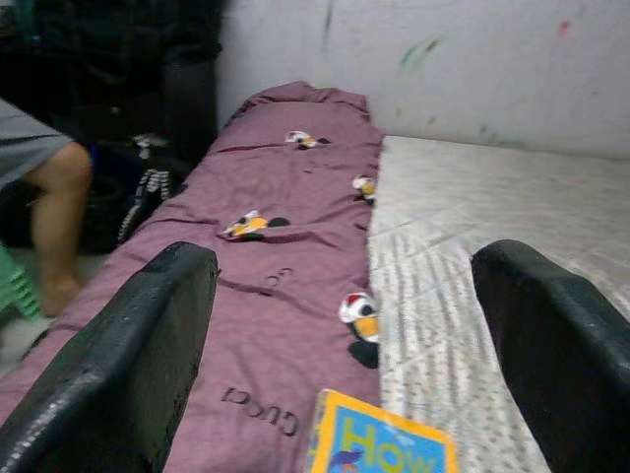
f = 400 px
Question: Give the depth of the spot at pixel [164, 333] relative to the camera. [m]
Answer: 0.068

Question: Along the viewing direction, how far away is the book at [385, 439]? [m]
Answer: 0.438

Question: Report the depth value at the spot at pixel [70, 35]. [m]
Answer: 1.011

